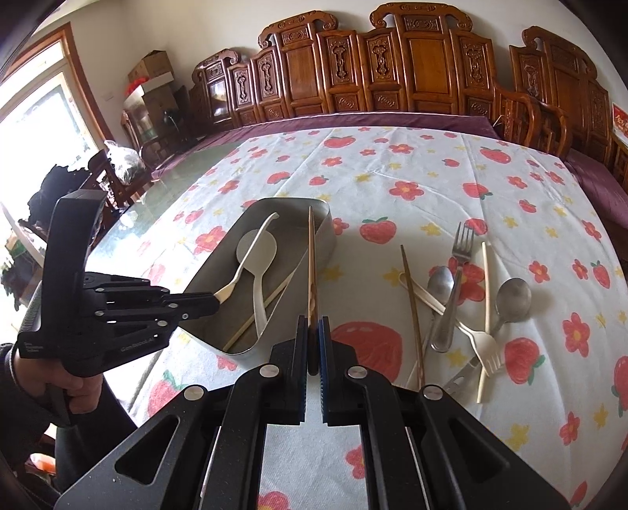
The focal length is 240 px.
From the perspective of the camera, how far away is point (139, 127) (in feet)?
4.364

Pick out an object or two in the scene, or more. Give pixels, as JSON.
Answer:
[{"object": "brown chopstick", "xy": [311, 259]}]

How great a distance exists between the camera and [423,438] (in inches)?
2.12

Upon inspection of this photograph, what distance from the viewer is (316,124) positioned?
1041 millimetres

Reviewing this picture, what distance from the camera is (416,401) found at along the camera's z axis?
0.220 ft

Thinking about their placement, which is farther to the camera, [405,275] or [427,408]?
[405,275]

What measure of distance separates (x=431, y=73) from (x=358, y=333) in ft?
4.123

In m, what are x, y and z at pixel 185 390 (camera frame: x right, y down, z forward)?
(-0.042, 0.042, 0.065)

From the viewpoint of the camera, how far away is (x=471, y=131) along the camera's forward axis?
2.316 ft

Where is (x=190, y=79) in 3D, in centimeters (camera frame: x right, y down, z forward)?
(-98.8, -150.8, 134.0)

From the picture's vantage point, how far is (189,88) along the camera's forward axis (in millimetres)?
1400

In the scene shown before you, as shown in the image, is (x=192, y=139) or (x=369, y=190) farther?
(x=192, y=139)

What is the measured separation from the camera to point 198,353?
9.95 inches

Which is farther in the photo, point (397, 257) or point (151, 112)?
point (151, 112)

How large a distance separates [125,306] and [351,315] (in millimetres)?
216

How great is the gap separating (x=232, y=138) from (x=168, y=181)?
730 mm

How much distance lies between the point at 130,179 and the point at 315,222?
1843 mm

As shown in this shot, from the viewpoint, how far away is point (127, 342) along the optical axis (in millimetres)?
110
